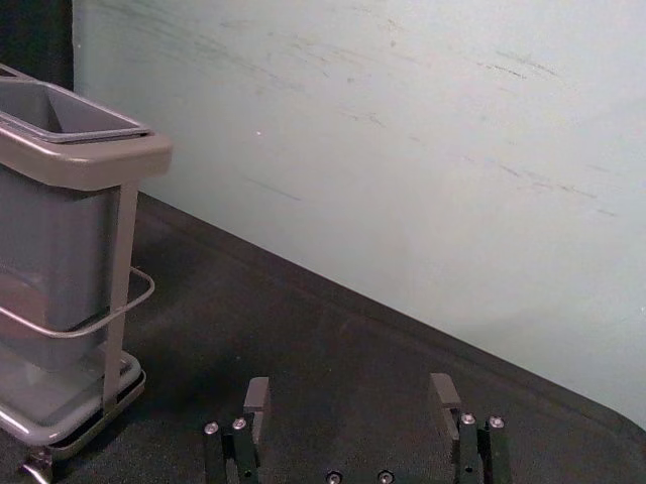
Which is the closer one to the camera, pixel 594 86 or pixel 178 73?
pixel 594 86

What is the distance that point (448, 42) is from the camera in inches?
22.63

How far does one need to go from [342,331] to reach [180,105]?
1.927 ft

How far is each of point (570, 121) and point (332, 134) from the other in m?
0.355

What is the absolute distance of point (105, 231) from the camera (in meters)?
0.165

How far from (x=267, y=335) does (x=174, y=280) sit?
10.0 cm

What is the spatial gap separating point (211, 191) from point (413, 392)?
0.598 m

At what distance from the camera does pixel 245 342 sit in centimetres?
31.3

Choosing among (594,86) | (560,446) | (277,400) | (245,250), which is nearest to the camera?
(277,400)

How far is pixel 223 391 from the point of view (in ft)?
0.881

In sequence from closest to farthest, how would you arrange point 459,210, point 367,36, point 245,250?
point 245,250 < point 367,36 < point 459,210

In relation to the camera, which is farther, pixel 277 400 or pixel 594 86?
pixel 594 86

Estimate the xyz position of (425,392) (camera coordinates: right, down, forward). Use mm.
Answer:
(84, 121, 320)

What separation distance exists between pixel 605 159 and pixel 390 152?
308mm

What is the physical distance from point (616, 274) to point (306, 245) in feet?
1.679

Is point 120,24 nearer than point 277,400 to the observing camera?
No

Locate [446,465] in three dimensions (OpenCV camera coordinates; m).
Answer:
(0.086, 0.154, 0.272)

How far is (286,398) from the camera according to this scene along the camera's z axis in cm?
27.9

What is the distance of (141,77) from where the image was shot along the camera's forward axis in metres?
0.747

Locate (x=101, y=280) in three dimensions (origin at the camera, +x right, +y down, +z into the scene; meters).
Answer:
(-0.099, 0.017, 0.177)

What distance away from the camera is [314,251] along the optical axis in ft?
2.521

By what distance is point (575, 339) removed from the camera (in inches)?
25.94

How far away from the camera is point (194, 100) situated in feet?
2.401
